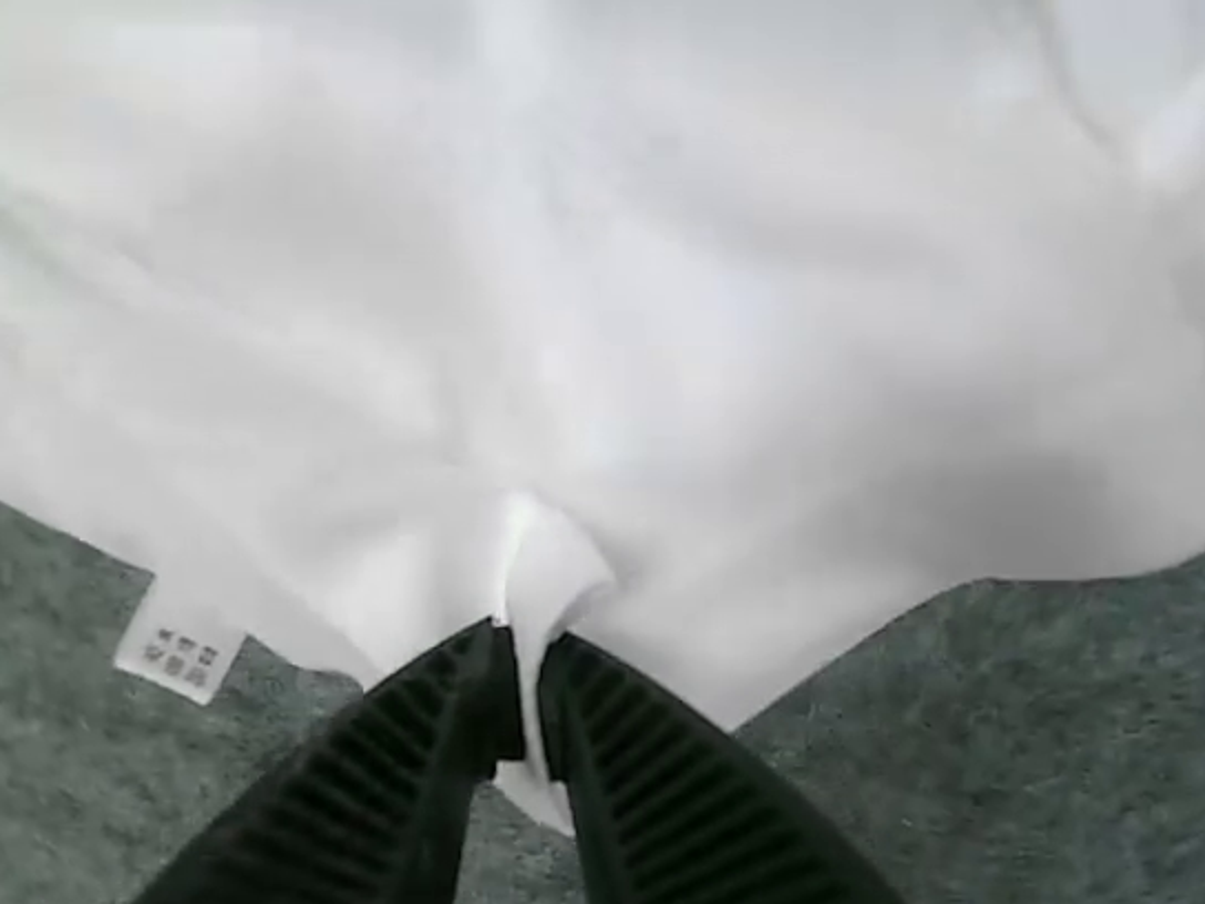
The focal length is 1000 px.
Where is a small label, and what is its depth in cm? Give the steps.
Pixel: (180, 652)
Edge pixels: (131, 617), (229, 668)
Size in the image = √((229 − 131)² + (668 − 617)²) = 110 px
Physical size ≈ 2.0 cm
Distance = focal length × physical size ÷ size in the image = 1000 × 2.0 ÷ 110 = 18.2 cm
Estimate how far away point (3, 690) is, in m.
0.200
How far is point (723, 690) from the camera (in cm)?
16.9
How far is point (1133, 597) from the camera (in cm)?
16.9
